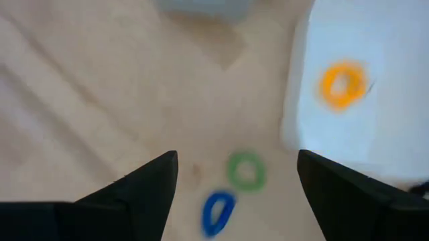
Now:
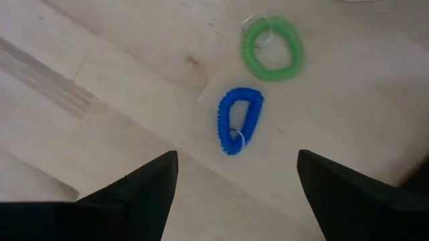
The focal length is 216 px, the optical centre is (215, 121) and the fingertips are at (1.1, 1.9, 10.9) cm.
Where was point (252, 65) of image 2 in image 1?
[231, 178]
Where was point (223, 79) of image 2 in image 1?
[210, 182]
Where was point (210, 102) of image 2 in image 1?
[199, 197]
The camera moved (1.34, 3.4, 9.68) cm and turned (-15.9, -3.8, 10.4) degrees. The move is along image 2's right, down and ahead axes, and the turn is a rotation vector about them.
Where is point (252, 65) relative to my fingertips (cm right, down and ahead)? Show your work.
Same point in image 1: (231, 178)
Lens distortion: small
With the camera's turn undone = (231, 178) rotated by (15.9, 3.8, -10.4) degrees = (249, 112)
Disparity in y = 112 - 65 = 47 px
Pixels from centre = 112 - 121 = -9 px
Depth = (focal length * move down - pixels from centre * move ahead) / disparity = (216 * 3.4 - (-9) * 9.68) / 47 = (734.4 - (-87.12)) / 47 = 821.52 / 47 = 17.5 cm
Right of the camera = (x - centre x) * depth / focal length = (252 - 215) * 17.5 / 216 = 3.0 cm
Down from the camera = (y - centre y) * depth / focal length = (65 - 121) * 17.5 / 216 = -4.5 cm
Offset = (right, down, depth) - fingertips = (3.0, -4.5, 17.5) - (1.1, 1.9, 10.9) = (1.9, -6.4, 6.6) cm
Is that point where the fingertips would close? no
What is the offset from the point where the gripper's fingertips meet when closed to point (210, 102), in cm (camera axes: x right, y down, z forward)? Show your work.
Same point in image 1: (199, 197)
Lens distortion: small
With the camera's turn undone = (199, 197) rotated by (15.9, 3.8, -10.4) degrees = (222, 135)
Disparity in y = 135 - 102 = 33 px
Pixels from centre = 135 - 121 = 14 px
Depth = (focal length * move down - pixels from centre * move ahead) / disparity = (216 * 3.4 - 14 * 9.68) / 33 = (734.4 - 135.52) / 33 = 598.88 / 33 = 18.1 cm
Right of the camera = (x - centre x) * depth / focal length = (210 - 215) * 18.1 / 216 = -0.4 cm
Down from the camera = (y - centre y) * depth / focal length = (102 - 121) * 18.1 / 216 = -1.6 cm
Offset = (right, down, depth) - fingertips = (-0.4, -1.6, 18.1) - (1.1, 1.9, 10.9) = (-1.5, -3.5, 7.2) cm
Is that point where the fingertips would close? no
